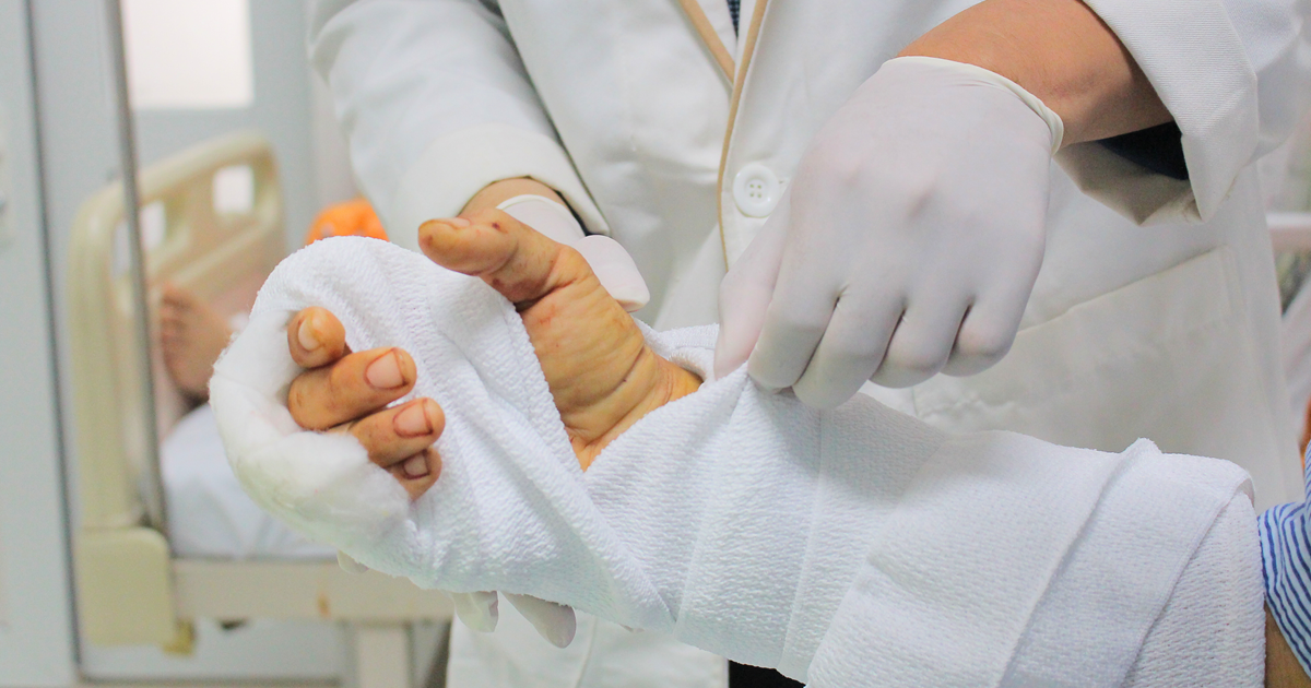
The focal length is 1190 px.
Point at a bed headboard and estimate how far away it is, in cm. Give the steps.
Location: (181, 249)
Endpoints: (79, 520), (228, 135)
Size in the image = √((228 - 79)² + (520 - 135)²) = 413 px
True size ≈ 60.0 cm
Distance = focal length · true size / size in the image = 1190 · 60.0 / 413 = 172.9 cm
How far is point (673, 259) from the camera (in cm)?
105.8
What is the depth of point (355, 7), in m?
1.137
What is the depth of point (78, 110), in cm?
185.5
